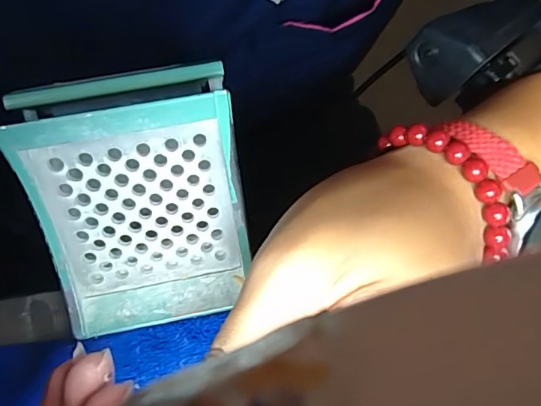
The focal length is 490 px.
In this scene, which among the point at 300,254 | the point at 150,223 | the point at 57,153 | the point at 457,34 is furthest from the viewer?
the point at 457,34

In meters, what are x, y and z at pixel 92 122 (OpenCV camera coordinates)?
(-0.056, -0.025, 0.154)

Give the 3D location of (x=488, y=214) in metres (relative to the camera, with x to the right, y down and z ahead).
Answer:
(0.070, 0.004, 0.159)

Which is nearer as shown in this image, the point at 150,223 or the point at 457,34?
the point at 150,223

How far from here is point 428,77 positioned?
0.226 meters

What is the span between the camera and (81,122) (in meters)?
0.153

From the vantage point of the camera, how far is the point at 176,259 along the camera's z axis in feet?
0.645

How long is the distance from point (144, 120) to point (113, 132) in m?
0.011

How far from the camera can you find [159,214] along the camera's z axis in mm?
186

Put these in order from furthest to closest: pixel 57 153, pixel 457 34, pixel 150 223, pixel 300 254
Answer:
pixel 457 34, pixel 150 223, pixel 57 153, pixel 300 254

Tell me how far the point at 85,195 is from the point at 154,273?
42mm

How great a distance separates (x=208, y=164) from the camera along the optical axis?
18.0 cm

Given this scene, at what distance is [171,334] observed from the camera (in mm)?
195

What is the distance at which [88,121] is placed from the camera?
6.04 inches

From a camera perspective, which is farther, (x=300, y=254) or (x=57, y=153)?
(x=57, y=153)

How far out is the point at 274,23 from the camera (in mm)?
283

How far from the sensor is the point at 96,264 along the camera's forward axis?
7.51 inches

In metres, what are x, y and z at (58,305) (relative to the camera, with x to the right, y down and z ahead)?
(-0.089, 0.043, 0.204)

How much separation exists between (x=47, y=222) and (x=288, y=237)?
0.309 ft

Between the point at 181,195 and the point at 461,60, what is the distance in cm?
13.0

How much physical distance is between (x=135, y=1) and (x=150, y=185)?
115 millimetres

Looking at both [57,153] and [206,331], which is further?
[206,331]
